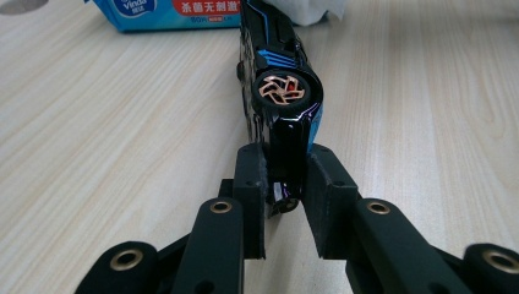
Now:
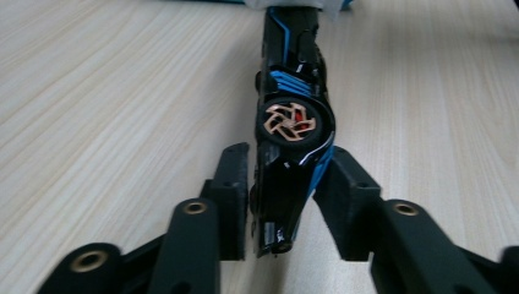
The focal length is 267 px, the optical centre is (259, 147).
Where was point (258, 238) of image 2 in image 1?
on the gripper
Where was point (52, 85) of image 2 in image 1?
[11, 137]
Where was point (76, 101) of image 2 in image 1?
[32, 152]
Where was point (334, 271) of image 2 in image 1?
out of view
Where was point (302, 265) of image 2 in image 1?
out of view
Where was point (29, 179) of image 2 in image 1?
out of view
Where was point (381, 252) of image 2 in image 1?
on the gripper
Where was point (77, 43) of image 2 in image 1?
[43, 90]
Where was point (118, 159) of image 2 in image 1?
[63, 215]
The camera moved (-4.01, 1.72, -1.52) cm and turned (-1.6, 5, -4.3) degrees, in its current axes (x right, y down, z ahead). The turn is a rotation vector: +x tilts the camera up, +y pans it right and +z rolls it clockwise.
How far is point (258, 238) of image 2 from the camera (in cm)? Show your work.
Same point in image 1: it moves with the camera, so can't triangulate
Estimated depth ≈ 8.2 cm
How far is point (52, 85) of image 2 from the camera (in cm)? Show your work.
Same point in image 1: (11, 137)
Lens distortion: small
Corrected for the turn = (11, 137) rotated by (1.6, -5, 4.3) degrees = (-35, 107)
Parallax in x = -35 − 52 = -87 px
Pixels from centre = -35 − 259 = -294 px
Depth = (focal length × move right − pixels from centre × move ahead) / parallax = (267 × (-4.01) − (-294) × (-1.52)) / (-87) = (-1070.67 − 446.88) / (-87) = -1517.55 / (-87) = 17.4 cm
